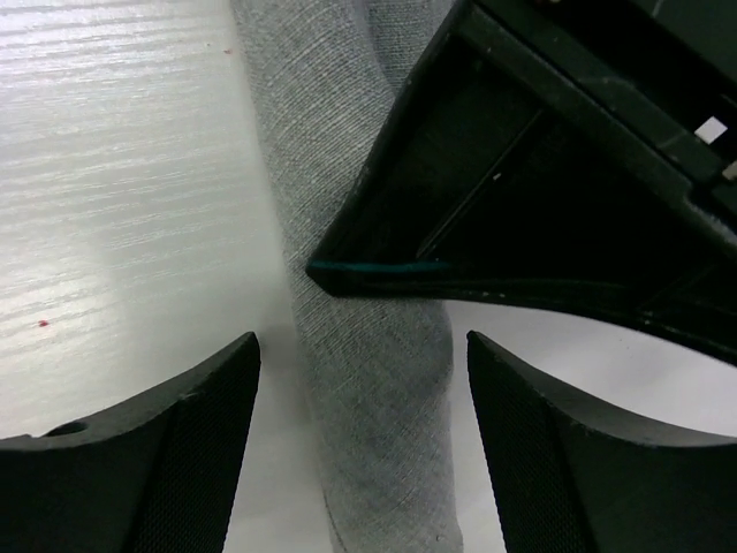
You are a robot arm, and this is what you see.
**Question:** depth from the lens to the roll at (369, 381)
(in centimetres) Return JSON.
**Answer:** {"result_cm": 14.8}

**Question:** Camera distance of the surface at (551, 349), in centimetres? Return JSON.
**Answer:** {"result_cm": 20.0}

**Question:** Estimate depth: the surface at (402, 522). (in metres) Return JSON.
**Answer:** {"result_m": 0.163}

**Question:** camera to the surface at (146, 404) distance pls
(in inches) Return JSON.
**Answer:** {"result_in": 3.5}

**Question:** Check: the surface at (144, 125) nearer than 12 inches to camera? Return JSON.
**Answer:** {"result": true}

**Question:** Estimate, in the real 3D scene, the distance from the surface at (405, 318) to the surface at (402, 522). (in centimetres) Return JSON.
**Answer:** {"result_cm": 7.8}

